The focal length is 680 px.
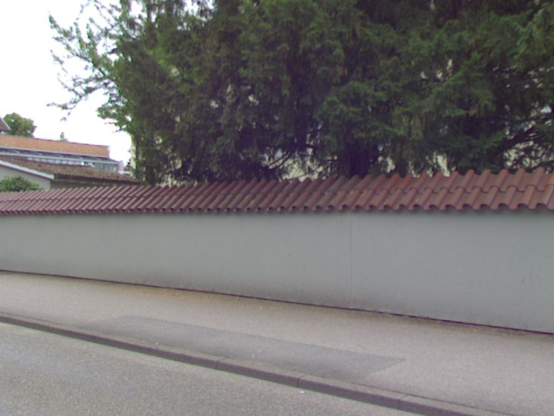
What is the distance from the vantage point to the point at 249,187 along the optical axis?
1290 centimetres

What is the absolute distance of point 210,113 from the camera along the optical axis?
36.8 feet

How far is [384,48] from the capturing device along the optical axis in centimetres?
987

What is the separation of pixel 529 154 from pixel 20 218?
34.6 feet

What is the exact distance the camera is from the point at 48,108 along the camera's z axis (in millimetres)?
22093

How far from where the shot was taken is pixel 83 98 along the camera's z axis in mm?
22530

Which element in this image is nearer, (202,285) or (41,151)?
(202,285)

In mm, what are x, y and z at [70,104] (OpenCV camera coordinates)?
(-6916, -3363, 22537)

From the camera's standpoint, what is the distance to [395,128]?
31.7ft

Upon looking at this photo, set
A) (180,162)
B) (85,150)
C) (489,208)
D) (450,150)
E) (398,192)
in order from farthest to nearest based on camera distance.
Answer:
(85,150) > (180,162) > (450,150) > (398,192) > (489,208)

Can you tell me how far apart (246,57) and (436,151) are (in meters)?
3.51

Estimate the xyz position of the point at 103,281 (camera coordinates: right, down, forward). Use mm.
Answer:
(-3291, 1340, 12833)

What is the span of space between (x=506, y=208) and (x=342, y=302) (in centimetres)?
259

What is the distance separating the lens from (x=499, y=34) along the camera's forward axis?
31.2 ft

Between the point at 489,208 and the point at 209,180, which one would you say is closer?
the point at 489,208

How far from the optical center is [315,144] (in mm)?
12628

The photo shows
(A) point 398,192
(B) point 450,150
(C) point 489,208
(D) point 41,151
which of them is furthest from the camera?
(D) point 41,151

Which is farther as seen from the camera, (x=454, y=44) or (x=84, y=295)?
(x=84, y=295)

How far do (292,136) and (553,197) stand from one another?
447 cm

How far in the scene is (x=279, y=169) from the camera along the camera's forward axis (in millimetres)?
13308

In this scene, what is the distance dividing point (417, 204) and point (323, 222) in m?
1.52

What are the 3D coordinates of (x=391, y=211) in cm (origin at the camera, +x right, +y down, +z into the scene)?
(149, 4, 892)

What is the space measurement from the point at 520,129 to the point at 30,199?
10334 millimetres
